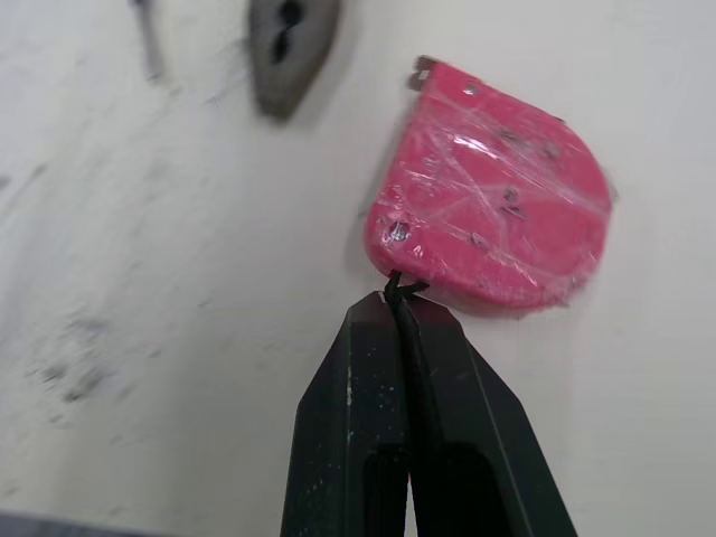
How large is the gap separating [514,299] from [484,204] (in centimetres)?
2.4

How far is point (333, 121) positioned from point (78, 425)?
0.11m

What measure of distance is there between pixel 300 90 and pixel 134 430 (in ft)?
0.34

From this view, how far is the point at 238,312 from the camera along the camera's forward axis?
0.12 metres

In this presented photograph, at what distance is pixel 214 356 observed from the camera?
4.58 inches

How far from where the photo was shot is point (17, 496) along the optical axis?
0.11 m

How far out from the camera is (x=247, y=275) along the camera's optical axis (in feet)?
0.40

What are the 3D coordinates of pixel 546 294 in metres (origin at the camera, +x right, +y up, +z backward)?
(0.045, -0.006, -0.103)

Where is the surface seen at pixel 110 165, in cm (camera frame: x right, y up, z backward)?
(-7.3, 3.1, -12.6)

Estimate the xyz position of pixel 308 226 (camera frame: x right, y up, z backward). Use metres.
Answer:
(-0.015, 0.012, -0.124)

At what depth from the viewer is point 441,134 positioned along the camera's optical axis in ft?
0.37

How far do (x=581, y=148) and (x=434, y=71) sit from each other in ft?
0.15

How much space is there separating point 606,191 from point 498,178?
0.03 m

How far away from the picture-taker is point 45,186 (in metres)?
0.12

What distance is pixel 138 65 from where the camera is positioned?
0.13 m

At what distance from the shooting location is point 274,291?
4.73 inches

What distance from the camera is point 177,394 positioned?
114 millimetres

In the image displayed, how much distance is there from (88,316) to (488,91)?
0.414ft
